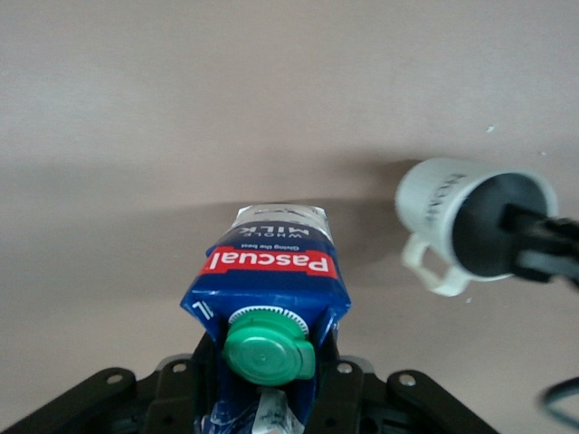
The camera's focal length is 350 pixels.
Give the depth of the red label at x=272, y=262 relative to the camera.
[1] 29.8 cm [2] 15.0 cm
[2]
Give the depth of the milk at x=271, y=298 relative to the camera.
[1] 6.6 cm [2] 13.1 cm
[2]
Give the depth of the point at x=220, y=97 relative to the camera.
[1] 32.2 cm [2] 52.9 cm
[1]
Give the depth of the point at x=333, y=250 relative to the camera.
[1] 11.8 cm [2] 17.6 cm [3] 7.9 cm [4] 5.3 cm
[2]
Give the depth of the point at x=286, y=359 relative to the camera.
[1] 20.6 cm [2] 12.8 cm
[2]
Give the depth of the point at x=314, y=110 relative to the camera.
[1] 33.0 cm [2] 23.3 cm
[1]
